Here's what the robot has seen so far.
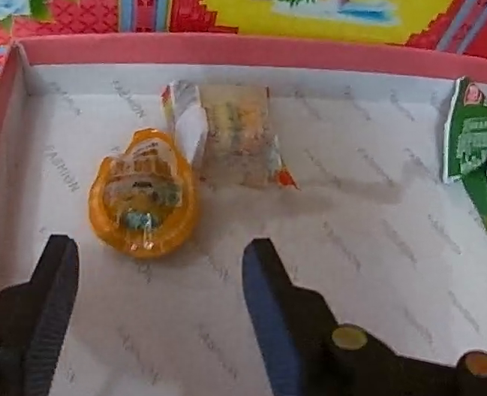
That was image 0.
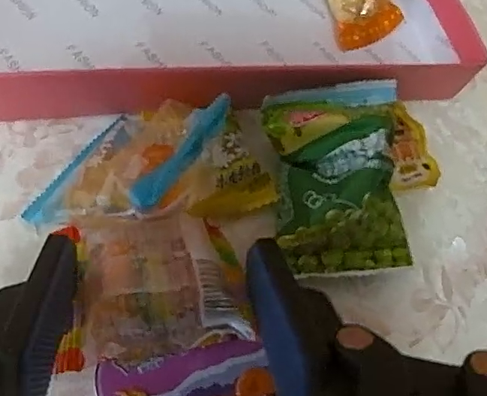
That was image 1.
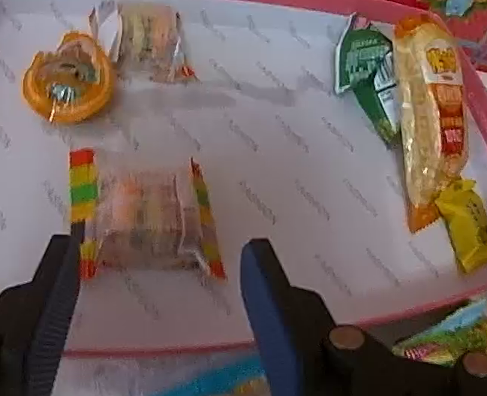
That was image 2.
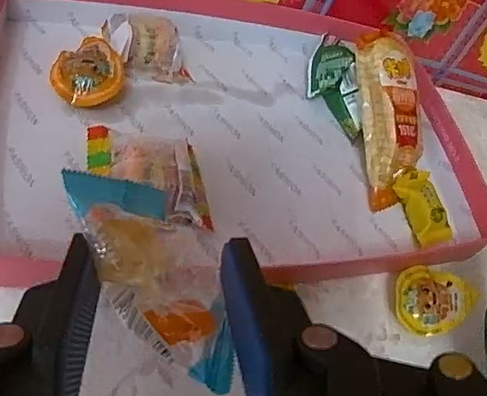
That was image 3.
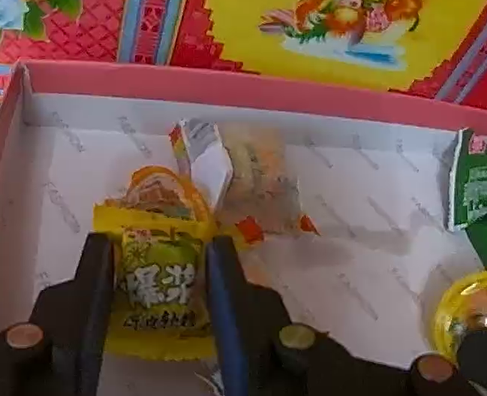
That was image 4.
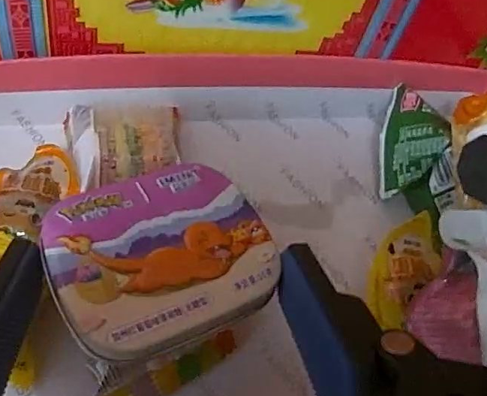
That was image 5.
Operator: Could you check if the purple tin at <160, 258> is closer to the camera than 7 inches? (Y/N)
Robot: Y
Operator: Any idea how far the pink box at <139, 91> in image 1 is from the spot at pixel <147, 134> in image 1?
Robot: 0.6 inches or so.
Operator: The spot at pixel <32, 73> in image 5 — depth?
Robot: Estimated at 6.0 inches.
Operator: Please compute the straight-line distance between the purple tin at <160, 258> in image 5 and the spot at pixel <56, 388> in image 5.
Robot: Somewhere around 2.2 inches.
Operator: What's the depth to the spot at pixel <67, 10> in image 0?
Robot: That's 6.2 inches.
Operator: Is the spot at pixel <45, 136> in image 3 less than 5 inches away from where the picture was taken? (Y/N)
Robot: N
